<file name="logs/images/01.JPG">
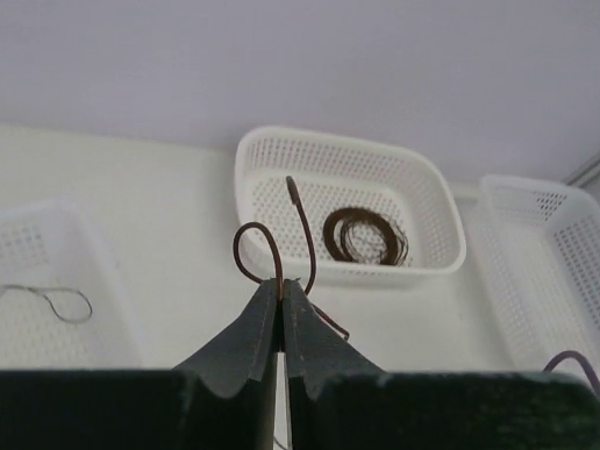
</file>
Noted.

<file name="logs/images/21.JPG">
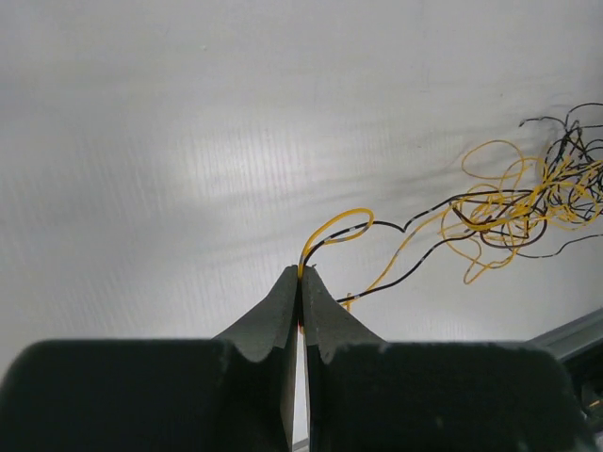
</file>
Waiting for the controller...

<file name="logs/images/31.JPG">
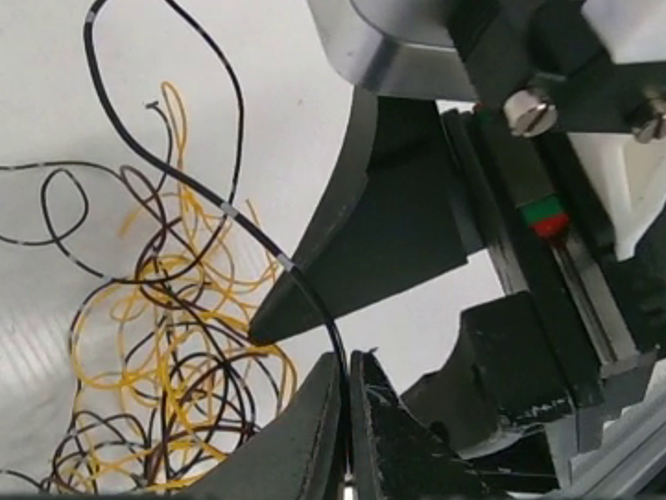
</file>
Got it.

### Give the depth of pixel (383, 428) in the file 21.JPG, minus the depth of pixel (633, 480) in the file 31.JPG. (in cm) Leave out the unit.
-43

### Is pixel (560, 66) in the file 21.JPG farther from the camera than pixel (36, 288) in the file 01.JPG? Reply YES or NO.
NO.

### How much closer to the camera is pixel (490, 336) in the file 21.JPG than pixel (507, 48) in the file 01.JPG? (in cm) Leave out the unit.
30

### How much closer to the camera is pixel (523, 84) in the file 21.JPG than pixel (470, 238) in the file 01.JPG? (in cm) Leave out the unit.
50

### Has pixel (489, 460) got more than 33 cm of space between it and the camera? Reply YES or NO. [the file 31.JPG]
NO.

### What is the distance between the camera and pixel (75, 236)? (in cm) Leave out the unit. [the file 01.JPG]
51

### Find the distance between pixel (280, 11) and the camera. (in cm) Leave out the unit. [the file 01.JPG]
57

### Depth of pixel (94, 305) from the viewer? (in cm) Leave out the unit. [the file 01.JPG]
53

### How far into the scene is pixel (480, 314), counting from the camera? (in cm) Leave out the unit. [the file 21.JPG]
36

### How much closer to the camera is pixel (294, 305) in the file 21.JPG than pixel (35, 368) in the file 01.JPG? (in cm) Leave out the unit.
40

